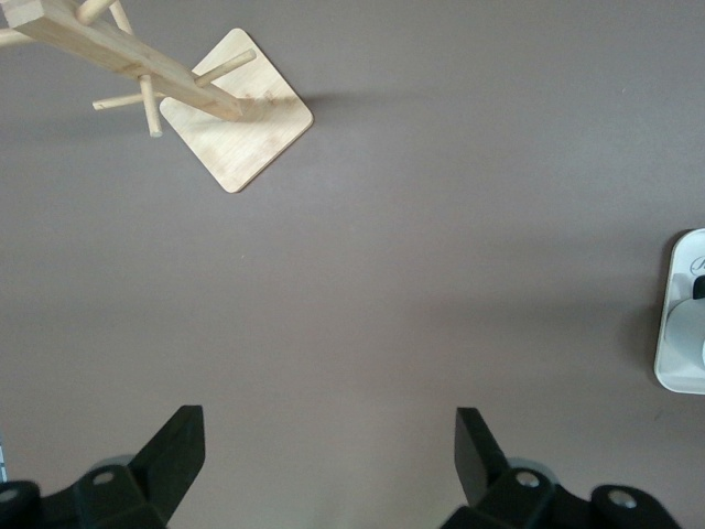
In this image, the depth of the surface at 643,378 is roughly 0.583m.
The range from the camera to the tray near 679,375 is 0.568m.
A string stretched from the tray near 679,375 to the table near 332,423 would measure 0.485m.
